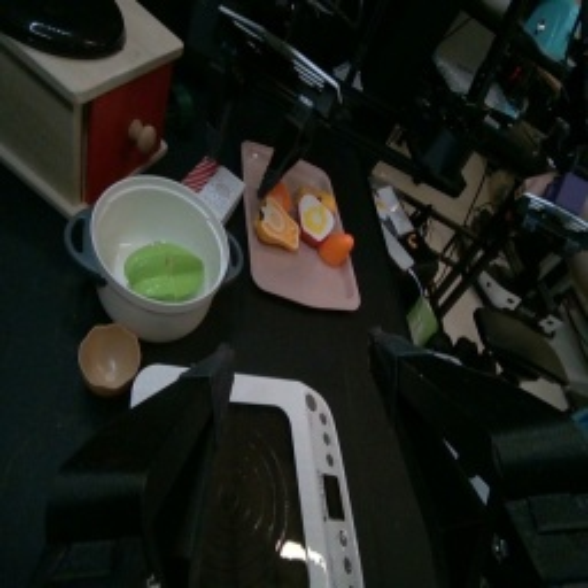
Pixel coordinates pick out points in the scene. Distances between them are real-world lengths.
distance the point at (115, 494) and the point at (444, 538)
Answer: Estimated: 85 mm.
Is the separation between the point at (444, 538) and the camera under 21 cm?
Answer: yes
